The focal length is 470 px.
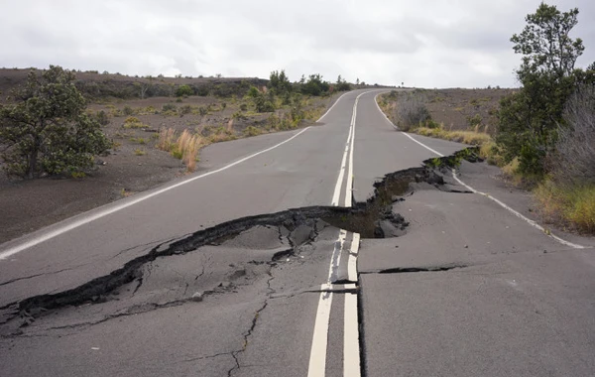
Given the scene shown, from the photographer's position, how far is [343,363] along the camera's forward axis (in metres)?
3.50

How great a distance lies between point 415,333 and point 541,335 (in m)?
1.07

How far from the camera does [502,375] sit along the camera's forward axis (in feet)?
11.1

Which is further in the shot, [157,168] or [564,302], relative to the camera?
[157,168]

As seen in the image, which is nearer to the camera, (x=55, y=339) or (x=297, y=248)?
(x=55, y=339)

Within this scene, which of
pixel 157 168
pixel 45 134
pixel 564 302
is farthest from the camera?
pixel 157 168

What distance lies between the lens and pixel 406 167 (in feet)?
44.5

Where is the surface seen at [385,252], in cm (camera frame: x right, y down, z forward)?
(119, 87, 634)

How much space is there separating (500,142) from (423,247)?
8.80m

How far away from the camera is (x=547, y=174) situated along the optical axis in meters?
11.2

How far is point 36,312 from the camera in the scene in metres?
4.23

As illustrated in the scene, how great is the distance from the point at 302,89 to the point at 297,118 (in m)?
41.5

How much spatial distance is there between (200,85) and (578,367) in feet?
201

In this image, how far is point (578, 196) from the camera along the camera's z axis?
27.0ft

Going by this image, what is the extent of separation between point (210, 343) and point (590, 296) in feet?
12.7

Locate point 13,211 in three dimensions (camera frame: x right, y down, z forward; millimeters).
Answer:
(-4712, 386, 7730)

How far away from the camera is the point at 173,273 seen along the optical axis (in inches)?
208

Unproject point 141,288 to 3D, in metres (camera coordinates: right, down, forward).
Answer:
(-1.65, 1.05, 4.93)

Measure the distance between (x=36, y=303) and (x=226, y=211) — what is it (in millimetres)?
3726

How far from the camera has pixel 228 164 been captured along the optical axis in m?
14.4

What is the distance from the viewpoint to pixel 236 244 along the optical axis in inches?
257

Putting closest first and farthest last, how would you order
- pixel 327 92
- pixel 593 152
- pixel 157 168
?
1. pixel 593 152
2. pixel 157 168
3. pixel 327 92
